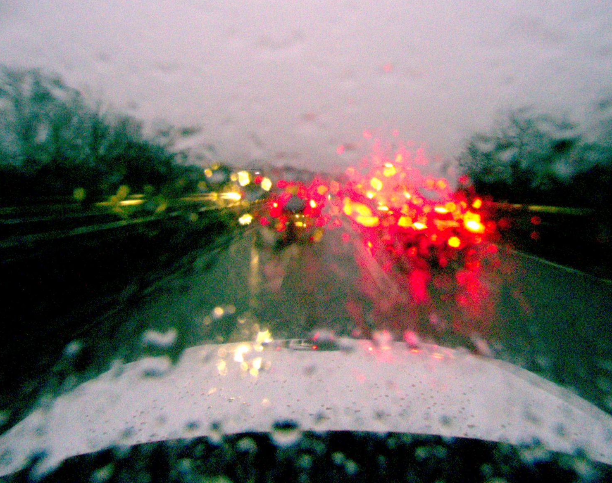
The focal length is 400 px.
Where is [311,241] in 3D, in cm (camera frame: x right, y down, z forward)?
(15, -3, 1122)

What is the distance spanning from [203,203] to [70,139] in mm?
37439

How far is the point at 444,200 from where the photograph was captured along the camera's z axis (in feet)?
29.1

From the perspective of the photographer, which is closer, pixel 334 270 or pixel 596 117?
pixel 334 270

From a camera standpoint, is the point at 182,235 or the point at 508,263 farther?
the point at 182,235

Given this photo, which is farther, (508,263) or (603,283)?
(508,263)

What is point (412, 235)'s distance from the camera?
29.8 ft

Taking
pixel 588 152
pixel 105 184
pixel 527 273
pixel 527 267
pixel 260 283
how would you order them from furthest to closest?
pixel 105 184 → pixel 588 152 → pixel 527 267 → pixel 527 273 → pixel 260 283

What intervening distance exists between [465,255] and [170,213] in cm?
692

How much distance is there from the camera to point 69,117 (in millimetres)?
41273

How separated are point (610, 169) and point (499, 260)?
11.8m

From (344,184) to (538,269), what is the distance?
52.3 m

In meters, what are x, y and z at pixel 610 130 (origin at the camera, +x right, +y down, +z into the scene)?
(12.36, -4.46, 15.87)

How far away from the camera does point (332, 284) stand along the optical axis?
21.5 feet

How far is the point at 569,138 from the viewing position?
26.8m

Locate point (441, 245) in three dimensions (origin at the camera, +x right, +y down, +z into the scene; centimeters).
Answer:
(297, 6, 892)

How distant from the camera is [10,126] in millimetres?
38012

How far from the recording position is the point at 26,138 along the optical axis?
38.9 metres

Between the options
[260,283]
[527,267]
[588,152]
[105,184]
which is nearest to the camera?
[260,283]

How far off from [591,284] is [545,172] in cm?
1364

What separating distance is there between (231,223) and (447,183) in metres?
9.12

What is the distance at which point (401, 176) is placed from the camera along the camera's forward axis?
1872cm

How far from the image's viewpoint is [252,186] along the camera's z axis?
41411 mm
